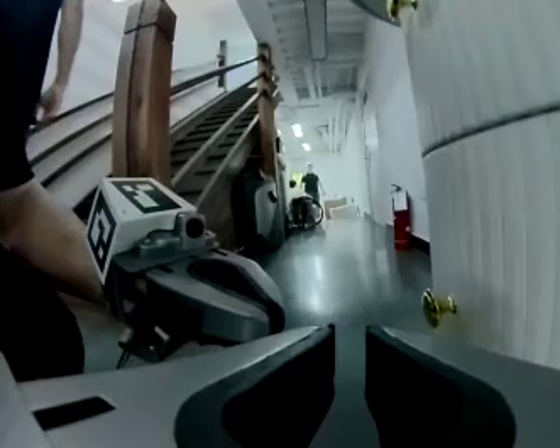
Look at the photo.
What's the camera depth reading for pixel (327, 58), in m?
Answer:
3.14 m
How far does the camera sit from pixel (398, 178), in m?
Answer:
2.01 m
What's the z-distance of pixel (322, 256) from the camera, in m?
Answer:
1.97 m
